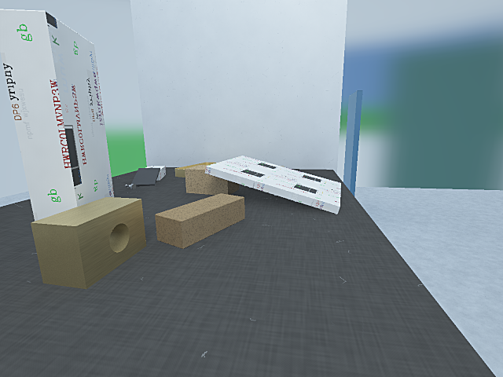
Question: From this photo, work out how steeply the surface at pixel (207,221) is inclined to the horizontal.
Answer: about 90 deg

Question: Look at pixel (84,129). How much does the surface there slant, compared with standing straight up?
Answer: about 0 deg

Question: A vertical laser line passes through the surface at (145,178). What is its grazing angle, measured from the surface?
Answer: about 70 deg

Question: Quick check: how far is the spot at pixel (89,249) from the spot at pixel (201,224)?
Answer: about 11.3 cm

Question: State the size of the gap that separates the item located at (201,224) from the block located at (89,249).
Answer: about 1.5 cm

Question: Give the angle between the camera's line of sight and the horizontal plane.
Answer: about 13 deg

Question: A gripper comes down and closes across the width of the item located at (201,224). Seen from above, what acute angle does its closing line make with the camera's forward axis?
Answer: about 56 deg

